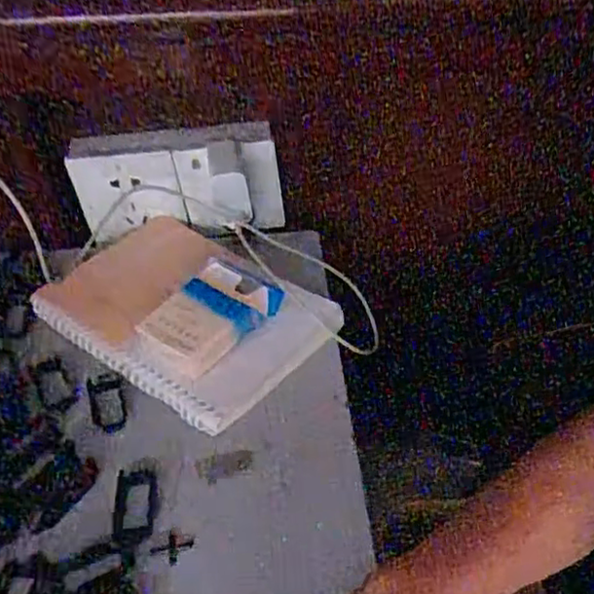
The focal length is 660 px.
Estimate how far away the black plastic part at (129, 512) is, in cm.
40.8
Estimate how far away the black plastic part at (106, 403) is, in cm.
46.5
